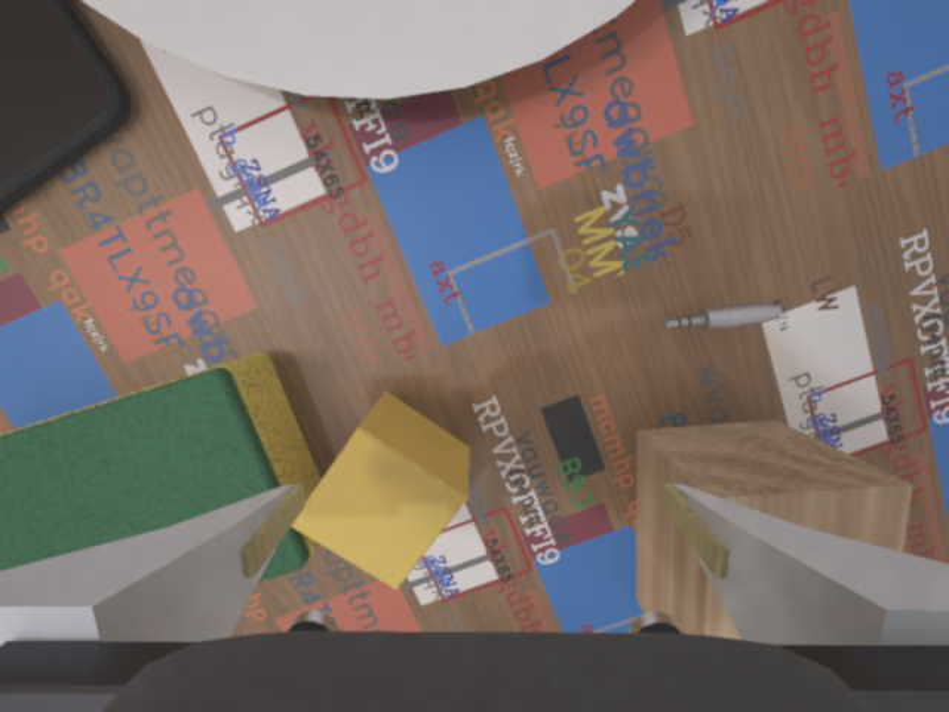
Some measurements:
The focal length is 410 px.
Tell me how far into the scene the sponge seen at (153, 465) sits, measured from the camera. (in meters) Digits only.
0.125
Where does the plug sit relative to the end effector, in its frame, along all three axes, in meters?
0.086 to the right / 0.037 up / 0.053 forward
Which way is the cube seen at (389, 491) from the gripper, left or right?
left
Is the spot at pixel (673, 217) less than 0.2 metres from where the fingers end? Return a boolean.
true
Estimate the sideways and vertical offset of the spot at pixel (20, 273) from the gripper's line of sight. (in meters)
0.164 to the left / 0.052 up
How far left/right must the TCP travel to sit in line with the sponge seen at (153, 465), in meters?
0.101 to the left
How far the fingers are from the spot at pixel (63, 298), in meters? Digits only.
0.166
In the approach direction, what's the distance between the fingertips and the cube seen at (389, 491), in meters? Digits only.
0.019
